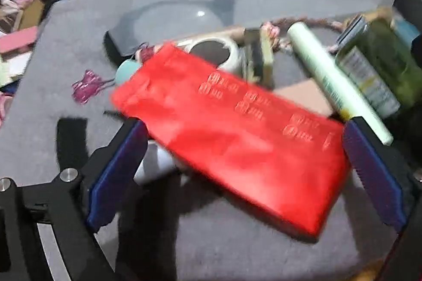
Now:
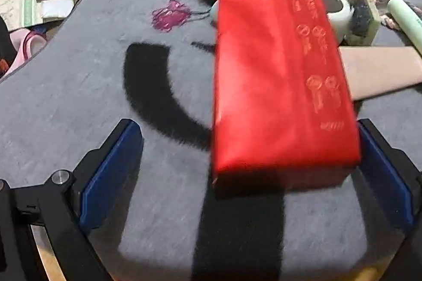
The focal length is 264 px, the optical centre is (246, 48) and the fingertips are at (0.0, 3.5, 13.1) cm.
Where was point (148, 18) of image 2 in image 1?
[70, 92]
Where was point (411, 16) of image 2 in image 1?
[309, 47]
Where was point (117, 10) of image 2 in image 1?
[47, 87]
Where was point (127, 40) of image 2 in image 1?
[56, 116]
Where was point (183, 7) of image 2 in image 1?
[95, 78]
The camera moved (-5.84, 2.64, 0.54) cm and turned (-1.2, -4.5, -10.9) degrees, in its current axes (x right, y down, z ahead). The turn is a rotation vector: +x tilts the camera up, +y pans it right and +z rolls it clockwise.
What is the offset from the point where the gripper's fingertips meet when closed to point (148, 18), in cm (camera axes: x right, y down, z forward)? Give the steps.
Same point in image 1: (70, 92)
Lens distortion: too large to triangulate
Estimated depth ≈ 17.8 cm
Right of the camera ≈ -7.0 cm
Down from the camera ≈ -2.1 cm
From the fingertips = (right, down, depth) − fingertips = (-7.0, -2.1, 17.8) − (0.0, 3.5, 13.1) = (-7.0, -5.6, 4.7) cm
Between the fingers? no
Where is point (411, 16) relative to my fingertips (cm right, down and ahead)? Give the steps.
Same point in image 1: (309, 47)
Lens distortion: too large to triangulate
Estimated depth ≈ 16.4 cm
Right of the camera ≈ 12.0 cm
Down from the camera ≈ -2.3 cm
From the fingertips = (right, down, depth) − fingertips = (12.0, -2.3, 16.4) − (0.0, 3.5, 13.1) = (12.0, -5.8, 3.3) cm
Between the fingers? no
